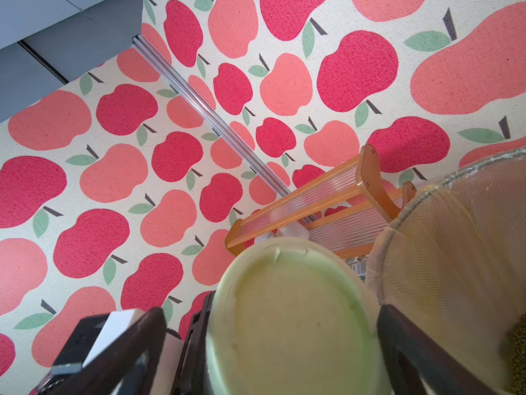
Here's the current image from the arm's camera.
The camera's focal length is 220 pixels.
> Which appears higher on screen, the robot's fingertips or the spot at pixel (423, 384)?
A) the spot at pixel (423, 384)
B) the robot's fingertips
B
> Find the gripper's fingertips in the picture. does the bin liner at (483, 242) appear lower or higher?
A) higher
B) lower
A
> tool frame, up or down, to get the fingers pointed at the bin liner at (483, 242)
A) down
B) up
A
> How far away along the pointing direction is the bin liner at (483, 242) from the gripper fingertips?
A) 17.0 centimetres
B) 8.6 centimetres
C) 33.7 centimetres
A
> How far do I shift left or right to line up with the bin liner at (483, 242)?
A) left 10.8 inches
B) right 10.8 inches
B
